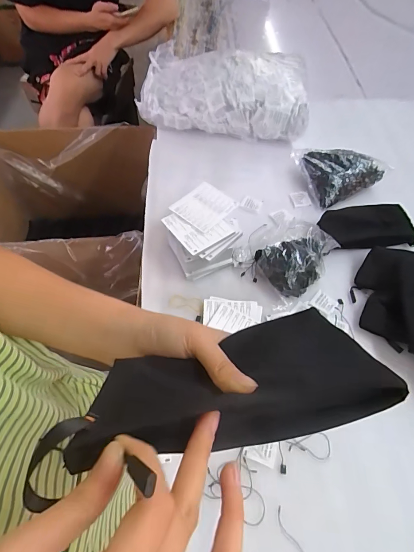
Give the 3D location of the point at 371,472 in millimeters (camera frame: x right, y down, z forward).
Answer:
(218, 260, 431)

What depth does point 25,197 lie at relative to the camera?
52.41 inches

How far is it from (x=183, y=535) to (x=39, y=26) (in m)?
1.616

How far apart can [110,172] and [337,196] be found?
948 millimetres

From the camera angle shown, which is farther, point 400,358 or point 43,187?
point 43,187

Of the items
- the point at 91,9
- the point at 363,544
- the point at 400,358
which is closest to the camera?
the point at 363,544

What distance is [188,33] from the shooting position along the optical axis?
3.805 ft

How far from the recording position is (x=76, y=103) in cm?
128.2

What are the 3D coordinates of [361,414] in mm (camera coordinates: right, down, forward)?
(87, 78, 182)

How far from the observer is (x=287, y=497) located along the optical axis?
409mm

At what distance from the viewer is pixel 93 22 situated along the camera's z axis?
3.805 feet

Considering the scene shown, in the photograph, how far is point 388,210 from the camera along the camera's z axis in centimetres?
62.9

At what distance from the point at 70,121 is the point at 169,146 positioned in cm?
76.9

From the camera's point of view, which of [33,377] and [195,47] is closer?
[33,377]

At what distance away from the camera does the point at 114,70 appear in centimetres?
141.0

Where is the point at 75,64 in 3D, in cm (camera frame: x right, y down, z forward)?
(-48.0, -77.1, 118.5)

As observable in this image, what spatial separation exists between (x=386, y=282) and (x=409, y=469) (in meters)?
0.276

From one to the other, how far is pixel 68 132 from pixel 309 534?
120.8 centimetres

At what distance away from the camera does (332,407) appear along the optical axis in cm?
18.6

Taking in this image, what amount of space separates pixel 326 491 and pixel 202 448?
34.7 centimetres

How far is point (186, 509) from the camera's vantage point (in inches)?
5.76

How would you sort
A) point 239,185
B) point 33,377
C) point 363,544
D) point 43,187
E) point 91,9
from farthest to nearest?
point 43,187 > point 91,9 > point 239,185 > point 363,544 > point 33,377

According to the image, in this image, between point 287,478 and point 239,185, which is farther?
point 239,185
